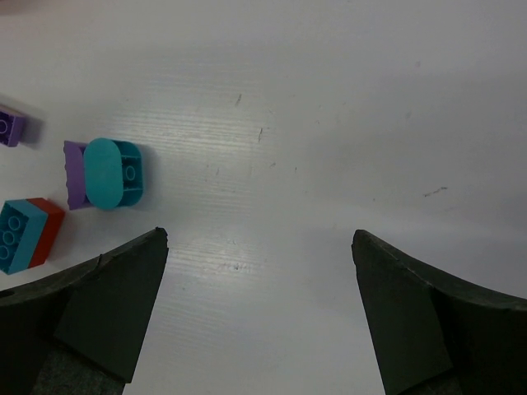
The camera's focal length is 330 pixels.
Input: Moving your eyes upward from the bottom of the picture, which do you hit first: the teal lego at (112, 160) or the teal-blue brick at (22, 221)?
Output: the teal-blue brick
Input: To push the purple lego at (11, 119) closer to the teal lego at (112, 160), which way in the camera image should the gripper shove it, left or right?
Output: right
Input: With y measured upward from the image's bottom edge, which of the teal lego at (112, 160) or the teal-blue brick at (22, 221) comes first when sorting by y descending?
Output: the teal lego
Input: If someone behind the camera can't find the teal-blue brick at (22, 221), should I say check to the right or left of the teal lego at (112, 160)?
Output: left
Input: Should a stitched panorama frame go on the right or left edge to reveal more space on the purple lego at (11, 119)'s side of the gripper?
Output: left
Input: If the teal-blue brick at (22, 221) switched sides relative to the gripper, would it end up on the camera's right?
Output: yes
